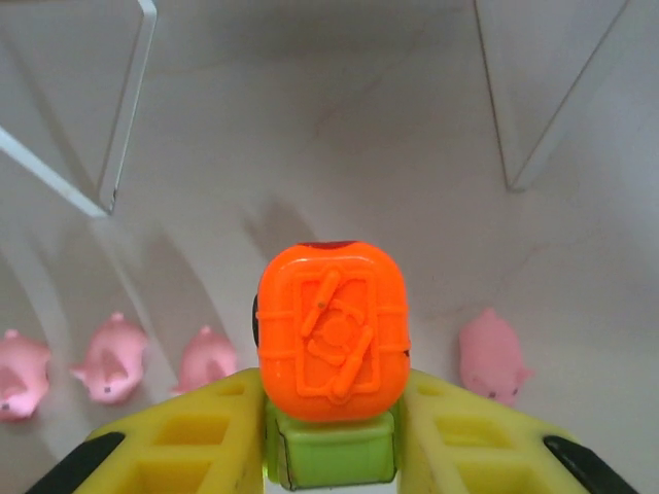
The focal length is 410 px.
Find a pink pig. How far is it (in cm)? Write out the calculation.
Position in the image: (110, 371)
Edges: (89, 343), (139, 382)
Size in the image = sqrt((139 - 89)^2 + (382 - 343)^2) = 63 px
Physical size ≈ 3.4 cm
Distance = focal length * physical size / size in the image = 410 * 3.4 / 63 = 22.1 cm
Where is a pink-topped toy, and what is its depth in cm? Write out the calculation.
Position in the image: (24, 355)
Edges: (25, 337), (25, 418)
Size in the image = 418 - 337 = 81 px
Physical size ≈ 4.5 cm
Distance = focal length * physical size / size in the image = 410 * 4.5 / 81 = 22.8 cm
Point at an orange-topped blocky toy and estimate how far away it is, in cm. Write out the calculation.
Position in the image: (333, 308)
Edges: (328, 243), (338, 420)
Size in the image = sqrt((338 - 328)^2 + (420 - 243)^2) = 177 px
Physical size ≈ 3.1 cm
Distance = focal length * physical size / size in the image = 410 * 3.1 / 177 = 7.2 cm
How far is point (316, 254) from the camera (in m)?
0.073
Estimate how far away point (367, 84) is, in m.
0.304
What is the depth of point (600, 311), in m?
0.227
